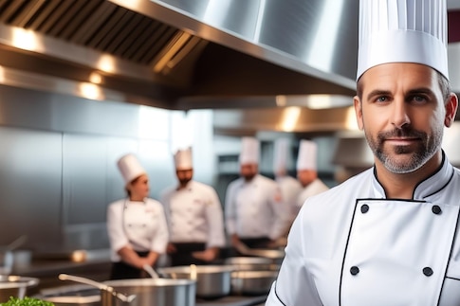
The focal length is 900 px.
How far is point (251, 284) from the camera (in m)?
3.73
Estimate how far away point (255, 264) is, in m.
3.96
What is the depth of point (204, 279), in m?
3.51
